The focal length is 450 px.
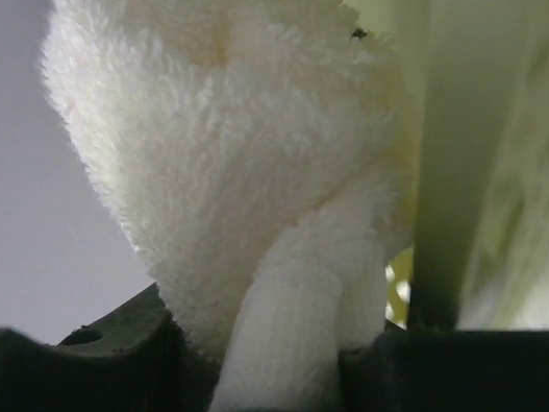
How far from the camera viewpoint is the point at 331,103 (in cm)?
7.8

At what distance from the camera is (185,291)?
8.1 cm

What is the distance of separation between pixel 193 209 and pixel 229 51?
0.092 ft

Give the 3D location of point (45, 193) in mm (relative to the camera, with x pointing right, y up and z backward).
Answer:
(-176, 10, -343)

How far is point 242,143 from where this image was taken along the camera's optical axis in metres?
0.075

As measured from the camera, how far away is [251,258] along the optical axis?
0.080 m

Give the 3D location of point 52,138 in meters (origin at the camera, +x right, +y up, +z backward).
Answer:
(-0.166, 0.051, -0.334)

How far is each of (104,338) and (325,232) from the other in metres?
0.040

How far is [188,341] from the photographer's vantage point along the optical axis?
0.083 meters

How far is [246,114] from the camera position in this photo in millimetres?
74

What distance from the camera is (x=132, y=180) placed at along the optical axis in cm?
7.8

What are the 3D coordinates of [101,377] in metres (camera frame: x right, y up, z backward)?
(-0.018, -0.018, -0.047)

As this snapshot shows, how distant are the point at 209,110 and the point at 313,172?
21 mm

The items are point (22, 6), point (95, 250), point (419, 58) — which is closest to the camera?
point (419, 58)

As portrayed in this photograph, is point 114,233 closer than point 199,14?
No

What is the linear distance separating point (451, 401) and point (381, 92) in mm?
63

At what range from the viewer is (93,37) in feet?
0.240

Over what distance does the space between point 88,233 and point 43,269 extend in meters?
0.044

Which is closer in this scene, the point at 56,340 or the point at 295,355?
the point at 295,355

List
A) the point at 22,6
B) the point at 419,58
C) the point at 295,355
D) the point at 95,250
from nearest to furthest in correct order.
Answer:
the point at 295,355 → the point at 419,58 → the point at 22,6 → the point at 95,250

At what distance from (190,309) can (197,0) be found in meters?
0.055

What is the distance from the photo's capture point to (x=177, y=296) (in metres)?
0.082

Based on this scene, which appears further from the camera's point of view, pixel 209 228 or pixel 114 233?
pixel 114 233
